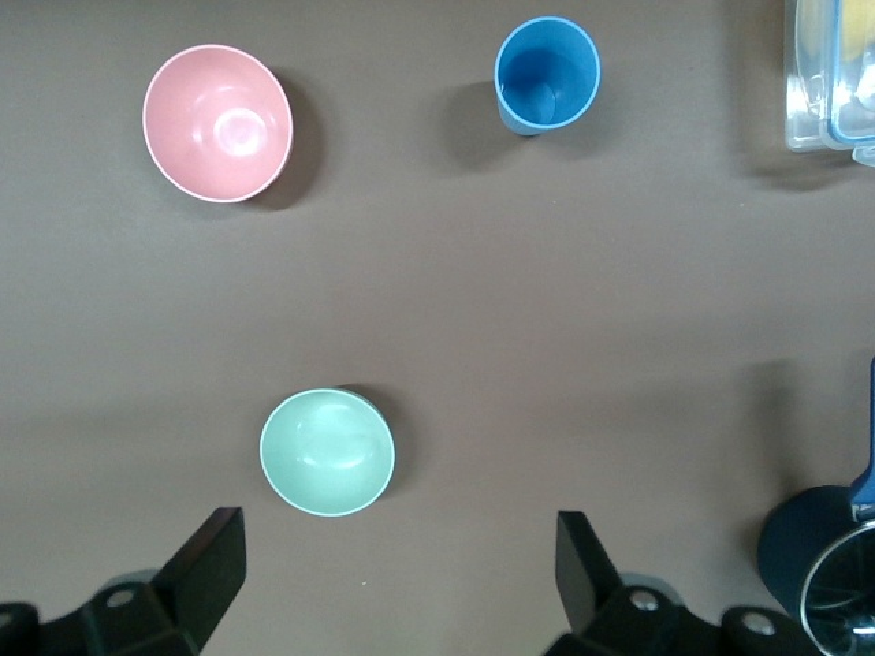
Horizontally, the green bowl located at x=326, y=438 is offset from the gripper to the left.
To line up with the blue cup located at x=548, y=64, the gripper must shift right.
In the wrist camera frame, the gripper points at the blue cup located at x=548, y=64 by going up.
The green bowl located at x=326, y=438 lies ahead of the gripper tips, along the gripper axis, by 40.6 centimeters.
